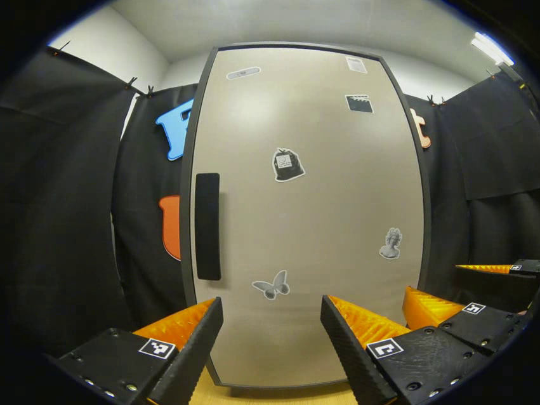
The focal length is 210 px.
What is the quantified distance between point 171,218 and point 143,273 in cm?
30.7

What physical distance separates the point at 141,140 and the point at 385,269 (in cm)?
102.4

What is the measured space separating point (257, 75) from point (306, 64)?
0.293 ft

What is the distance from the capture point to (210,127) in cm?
26.1

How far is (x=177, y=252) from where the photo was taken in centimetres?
69.5

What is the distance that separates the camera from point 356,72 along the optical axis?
0.885 ft

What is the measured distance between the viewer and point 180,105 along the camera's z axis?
2.688 feet

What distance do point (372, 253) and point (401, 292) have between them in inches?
3.81

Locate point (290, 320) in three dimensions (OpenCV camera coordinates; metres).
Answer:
(0.026, 0.179, 0.227)

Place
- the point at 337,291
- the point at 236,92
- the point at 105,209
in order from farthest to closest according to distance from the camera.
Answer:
the point at 105,209 > the point at 236,92 > the point at 337,291

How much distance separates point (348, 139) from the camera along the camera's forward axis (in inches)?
9.97

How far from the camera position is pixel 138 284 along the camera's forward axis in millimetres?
679

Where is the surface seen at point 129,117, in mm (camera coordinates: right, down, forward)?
(-713, -494, 757)

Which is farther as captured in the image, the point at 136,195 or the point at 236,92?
the point at 136,195

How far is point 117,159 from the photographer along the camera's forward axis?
0.721 metres

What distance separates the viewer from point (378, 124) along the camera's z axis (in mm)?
256

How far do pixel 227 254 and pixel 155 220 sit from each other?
629mm

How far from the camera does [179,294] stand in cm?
67.1

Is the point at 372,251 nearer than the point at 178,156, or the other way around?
the point at 372,251

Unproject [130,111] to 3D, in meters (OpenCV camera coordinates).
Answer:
(-0.717, -0.538, 0.757)

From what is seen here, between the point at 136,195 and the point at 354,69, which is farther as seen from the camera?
the point at 136,195

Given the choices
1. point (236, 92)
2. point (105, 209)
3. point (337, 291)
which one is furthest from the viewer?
point (105, 209)

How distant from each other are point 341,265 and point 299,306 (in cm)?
8.3
